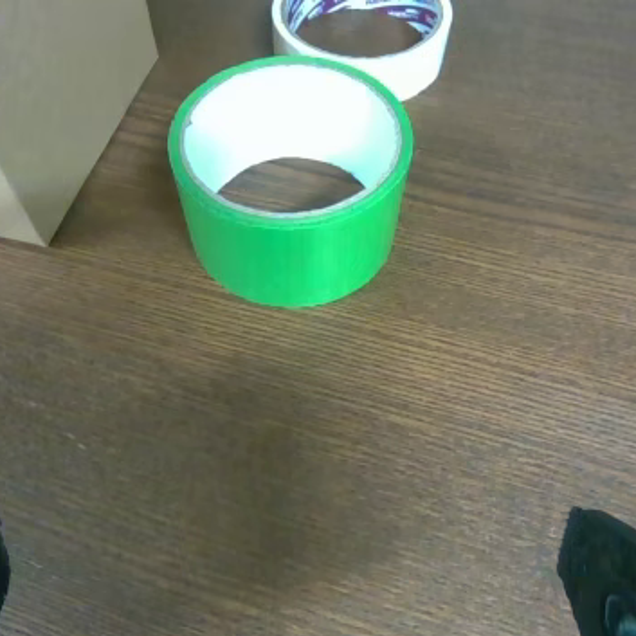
to reach the green tape roll the gripper should move how much each direction in its frame
Right: 0.1cm / up: 1.8cm / forward: 20.1cm
